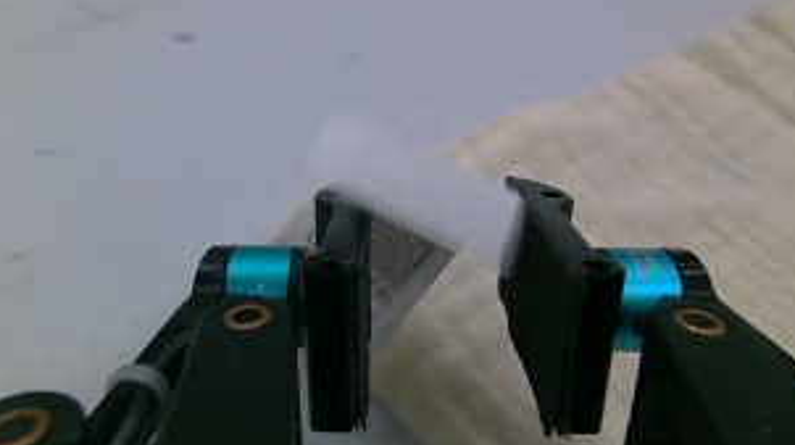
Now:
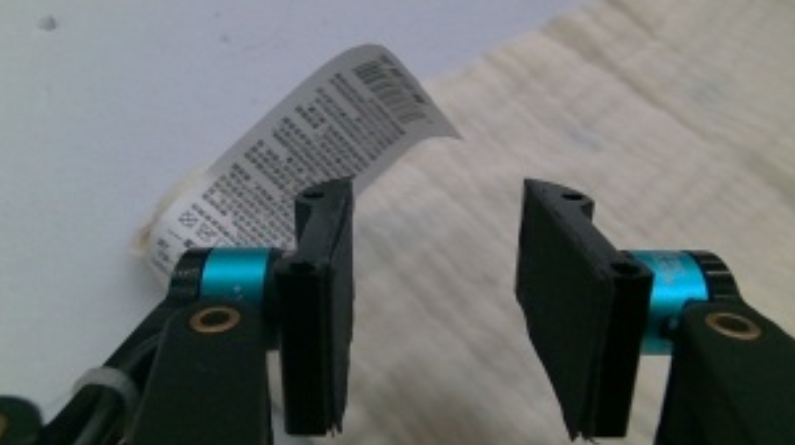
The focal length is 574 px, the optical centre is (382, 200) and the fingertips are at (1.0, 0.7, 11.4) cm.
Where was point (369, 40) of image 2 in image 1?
[495, 62]
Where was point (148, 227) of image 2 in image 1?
[279, 240]
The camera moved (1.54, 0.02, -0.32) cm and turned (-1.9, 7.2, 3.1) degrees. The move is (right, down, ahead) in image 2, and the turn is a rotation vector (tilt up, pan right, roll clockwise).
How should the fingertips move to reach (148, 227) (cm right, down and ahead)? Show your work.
Match in image 1: (279, 240)
Lens distortion: small
With the camera's turn undone = (279, 240) rotated by (1.9, -7.2, -3.1) degrees = (205, 229)
Disparity in x = 205 − 148 = 57 px
Pixels from centre = 205 − 382 = -177 px
Depth = (focal length × move right − pixels from centre × move ahead) / disparity = (574 × 1.54 − (-177) × (-0.32)) / 57 = (883.96 − 56.64) / 57 = 827.32 / 57 = 14.5 cm
Right of the camera = (x − centre x) × depth / focal length = (148 − 382) × 14.5 / 574 = -5.9 cm
Down from the camera = (y − centre y) × depth / focal length = (227 − 200) × 14.5 / 574 = 0.7 cm
Offset = (right, down, depth) − fingertips = (-5.9, 0.7, 14.5) − (1.0, 0.7, 11.4) = (-6.9, 0.0, 3.1) cm
If I closed now, would that point be between the fingertips? no
